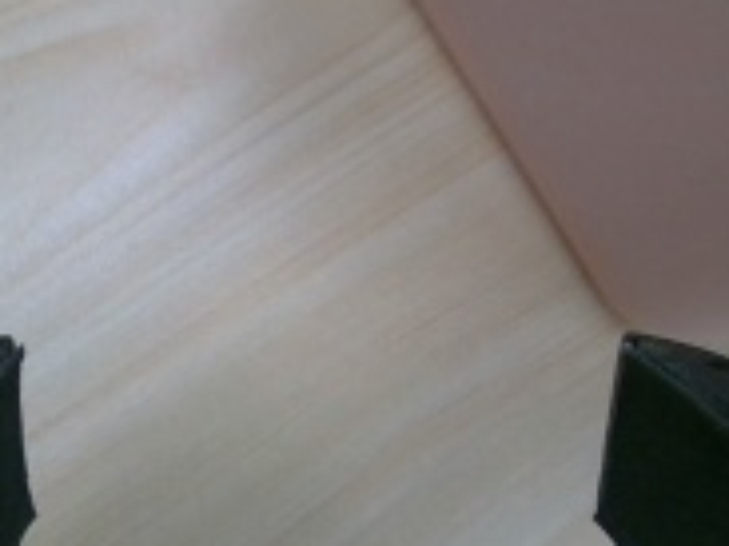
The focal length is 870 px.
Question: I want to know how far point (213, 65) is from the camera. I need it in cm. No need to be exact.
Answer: 20 cm

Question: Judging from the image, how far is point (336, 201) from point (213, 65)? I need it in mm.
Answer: 41 mm

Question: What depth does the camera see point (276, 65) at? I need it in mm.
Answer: 201 mm

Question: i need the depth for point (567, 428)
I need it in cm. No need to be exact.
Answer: 21 cm

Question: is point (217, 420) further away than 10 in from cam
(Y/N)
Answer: N

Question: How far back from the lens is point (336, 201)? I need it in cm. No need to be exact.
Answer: 20 cm

